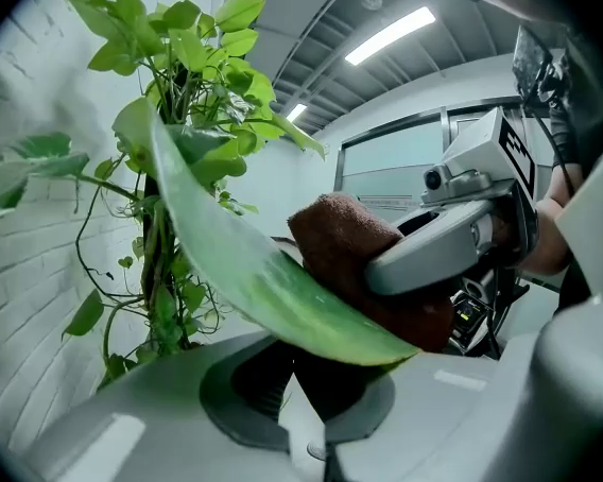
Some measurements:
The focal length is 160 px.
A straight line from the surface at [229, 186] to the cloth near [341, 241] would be 4.4 meters long.
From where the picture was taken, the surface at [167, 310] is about 0.2 meters away.
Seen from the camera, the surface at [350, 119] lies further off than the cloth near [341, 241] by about 2.7 meters.
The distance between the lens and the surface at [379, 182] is 2.4 meters.
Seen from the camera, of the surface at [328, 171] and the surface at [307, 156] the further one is the surface at [307, 156].
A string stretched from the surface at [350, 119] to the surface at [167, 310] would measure 4.0 meters.
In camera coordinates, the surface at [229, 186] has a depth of 3.8 meters.
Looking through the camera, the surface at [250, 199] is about 4.1 meters away.
